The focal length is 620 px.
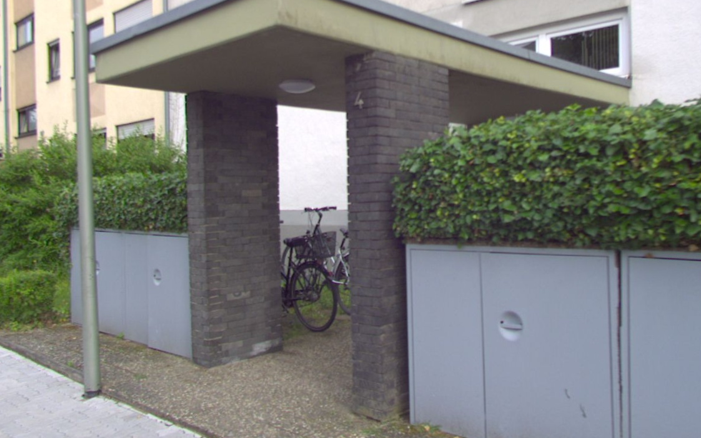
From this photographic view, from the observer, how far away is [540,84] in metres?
5.25

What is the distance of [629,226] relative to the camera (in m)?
2.81

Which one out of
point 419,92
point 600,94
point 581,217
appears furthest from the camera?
point 600,94

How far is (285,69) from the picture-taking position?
4.37 metres

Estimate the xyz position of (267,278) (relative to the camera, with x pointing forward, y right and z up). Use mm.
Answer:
(5569, -727, -513)

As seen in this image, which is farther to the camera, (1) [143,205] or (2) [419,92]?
(1) [143,205]

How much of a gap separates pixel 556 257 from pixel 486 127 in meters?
0.85

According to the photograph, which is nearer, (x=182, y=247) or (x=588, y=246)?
(x=588, y=246)

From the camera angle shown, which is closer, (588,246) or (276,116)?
(588,246)

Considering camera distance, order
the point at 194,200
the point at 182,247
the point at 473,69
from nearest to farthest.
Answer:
1. the point at 473,69
2. the point at 194,200
3. the point at 182,247

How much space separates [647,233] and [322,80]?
108 inches

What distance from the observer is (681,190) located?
2.65 meters

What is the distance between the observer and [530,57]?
5.08 metres

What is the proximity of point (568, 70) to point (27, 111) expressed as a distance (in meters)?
18.8

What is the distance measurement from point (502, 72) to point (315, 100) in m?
1.76

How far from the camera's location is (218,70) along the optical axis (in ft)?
14.4

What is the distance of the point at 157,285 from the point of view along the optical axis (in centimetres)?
593

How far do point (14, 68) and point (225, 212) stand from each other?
18.9 metres

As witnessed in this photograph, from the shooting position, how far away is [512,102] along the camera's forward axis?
20.0 ft

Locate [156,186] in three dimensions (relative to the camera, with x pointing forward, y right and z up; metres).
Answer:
(6.07, -1.85, 0.30)

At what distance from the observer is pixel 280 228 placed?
18.6 feet

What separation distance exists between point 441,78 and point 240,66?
1.37 metres

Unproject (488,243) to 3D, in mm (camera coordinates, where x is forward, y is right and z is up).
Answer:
(3390, 757, -133)
